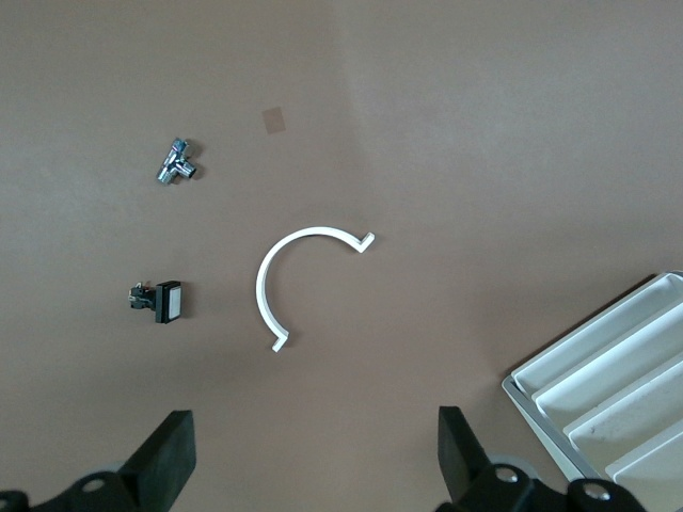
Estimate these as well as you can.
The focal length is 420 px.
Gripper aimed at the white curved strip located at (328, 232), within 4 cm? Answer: No
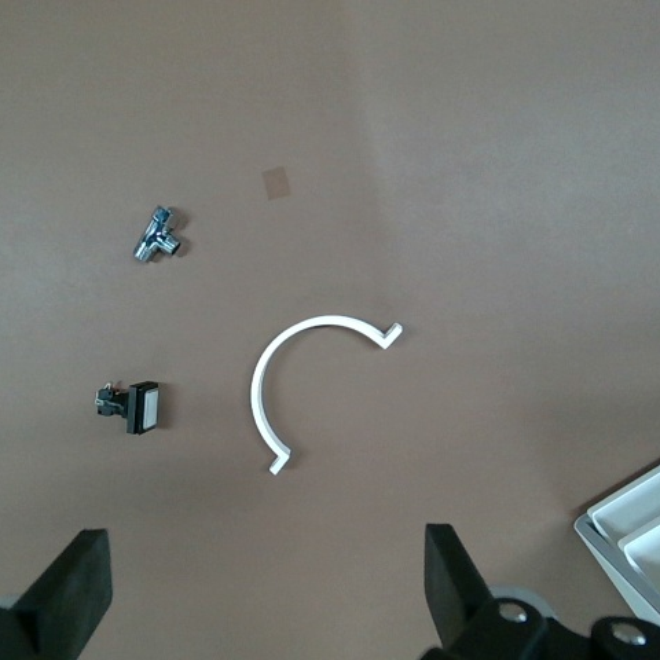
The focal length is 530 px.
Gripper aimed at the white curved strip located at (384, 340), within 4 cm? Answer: No
